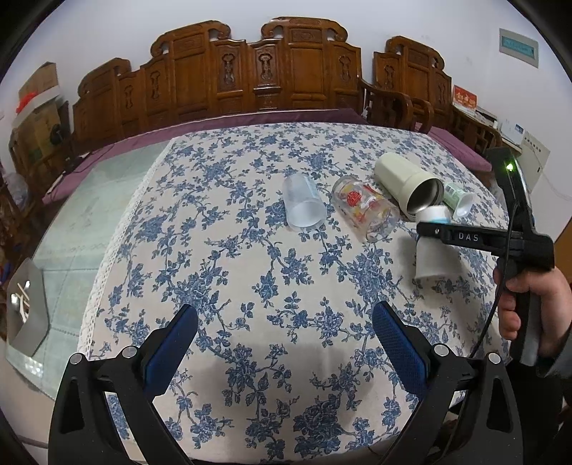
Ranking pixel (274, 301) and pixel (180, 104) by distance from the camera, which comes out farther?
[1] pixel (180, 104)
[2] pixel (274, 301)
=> [1]
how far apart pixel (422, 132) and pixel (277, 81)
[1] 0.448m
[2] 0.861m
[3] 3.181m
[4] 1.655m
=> [2]
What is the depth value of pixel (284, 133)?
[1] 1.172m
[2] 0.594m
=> [2]
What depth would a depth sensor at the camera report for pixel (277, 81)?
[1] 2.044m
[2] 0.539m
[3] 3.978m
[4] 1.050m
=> [4]
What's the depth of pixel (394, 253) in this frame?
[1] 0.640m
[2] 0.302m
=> [2]
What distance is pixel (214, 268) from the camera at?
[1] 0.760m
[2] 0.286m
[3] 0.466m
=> [2]
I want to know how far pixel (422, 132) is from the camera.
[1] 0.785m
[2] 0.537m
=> [1]
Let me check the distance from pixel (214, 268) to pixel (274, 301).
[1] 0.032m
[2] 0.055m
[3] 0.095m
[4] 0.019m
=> [3]
